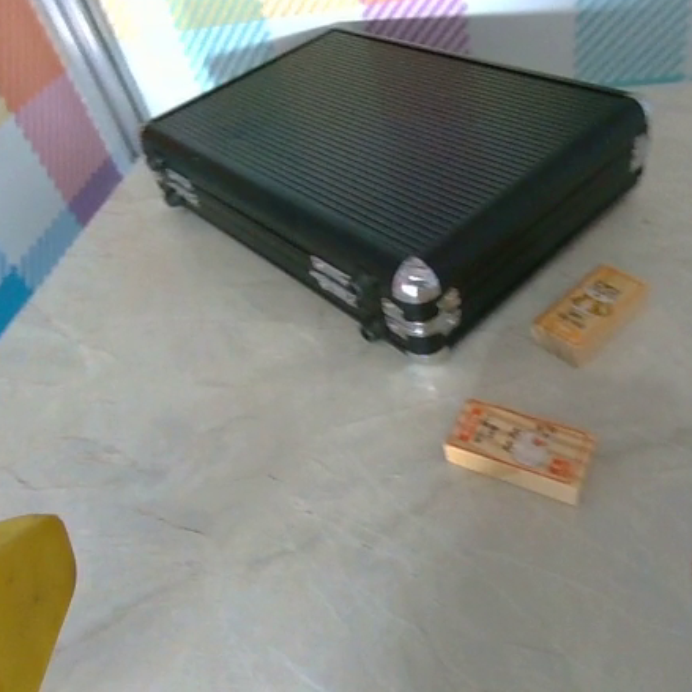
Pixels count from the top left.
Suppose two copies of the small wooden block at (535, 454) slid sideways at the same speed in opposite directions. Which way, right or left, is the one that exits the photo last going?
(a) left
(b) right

a

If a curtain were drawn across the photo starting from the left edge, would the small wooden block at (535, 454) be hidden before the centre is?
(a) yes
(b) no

b

